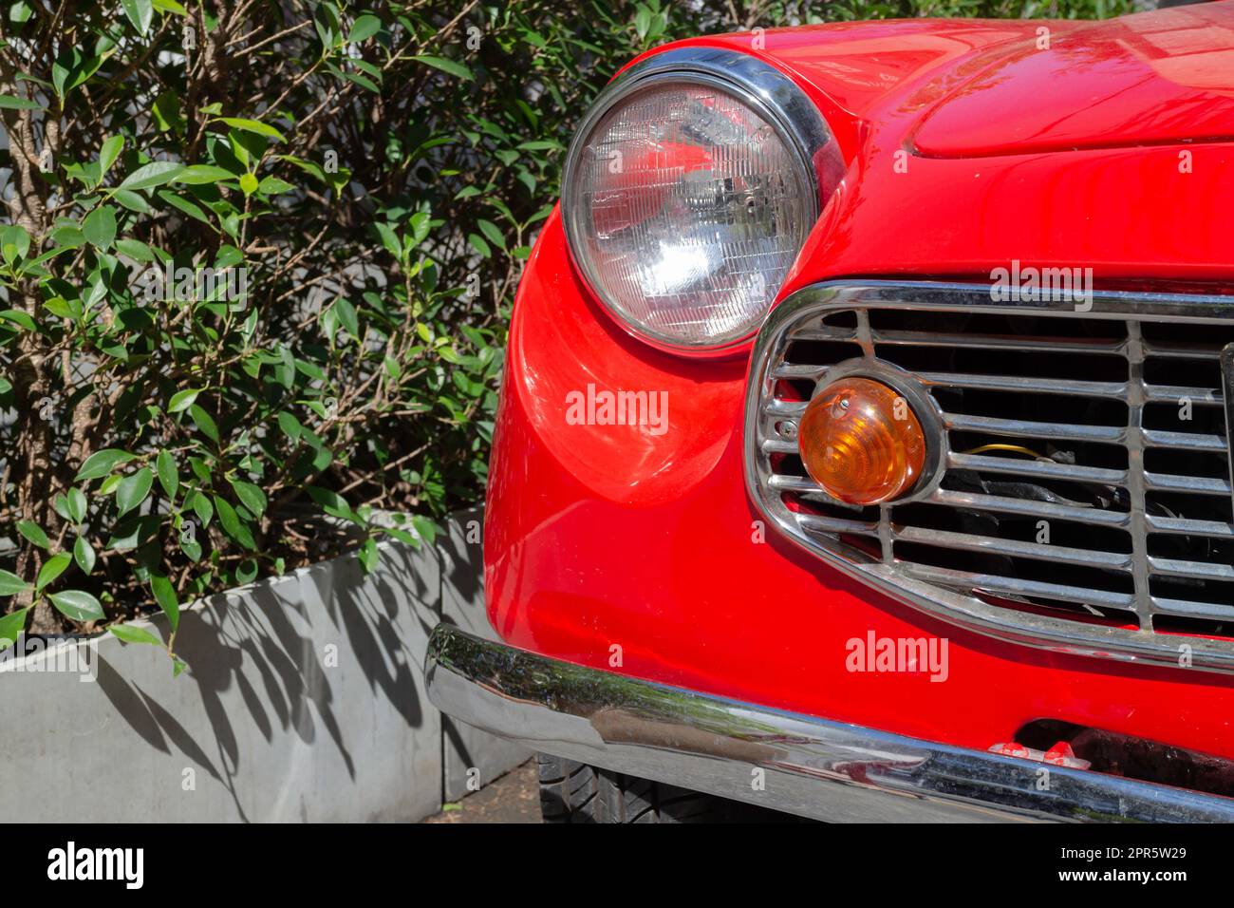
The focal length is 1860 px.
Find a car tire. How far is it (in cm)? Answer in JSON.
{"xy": [630, 798], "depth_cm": 133.3}
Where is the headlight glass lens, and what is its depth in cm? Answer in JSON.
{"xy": [686, 213], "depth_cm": 123.2}
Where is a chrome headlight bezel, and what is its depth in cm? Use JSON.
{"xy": [752, 94], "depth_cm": 119.0}
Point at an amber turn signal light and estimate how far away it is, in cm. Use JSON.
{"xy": [862, 441], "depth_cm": 106.2}
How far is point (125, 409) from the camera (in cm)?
146.1
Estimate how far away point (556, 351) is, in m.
1.293
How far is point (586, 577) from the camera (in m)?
1.209
